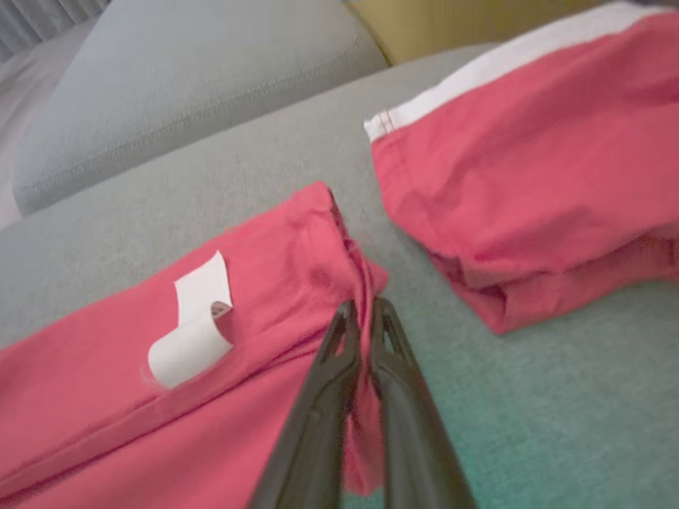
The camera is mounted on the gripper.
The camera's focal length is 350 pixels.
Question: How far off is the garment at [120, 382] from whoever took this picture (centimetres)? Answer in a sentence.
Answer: The z-distance from the camera to the garment at [120, 382] is 14.9 centimetres.

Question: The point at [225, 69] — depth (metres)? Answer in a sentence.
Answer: Measured from the camera, the point at [225, 69] is 0.460 metres away.

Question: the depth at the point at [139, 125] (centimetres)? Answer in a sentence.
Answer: The range from the camera to the point at [139, 125] is 45.6 centimetres.

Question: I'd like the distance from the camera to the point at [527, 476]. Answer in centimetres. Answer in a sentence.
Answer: Relative to the camera, the point at [527, 476] sits at a depth of 10.9 centimetres.

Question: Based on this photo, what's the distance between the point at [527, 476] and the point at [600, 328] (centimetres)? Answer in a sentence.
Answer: Between the point at [527, 476] and the point at [600, 328], the distance is 6.6 centimetres.

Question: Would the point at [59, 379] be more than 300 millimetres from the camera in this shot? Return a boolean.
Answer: False

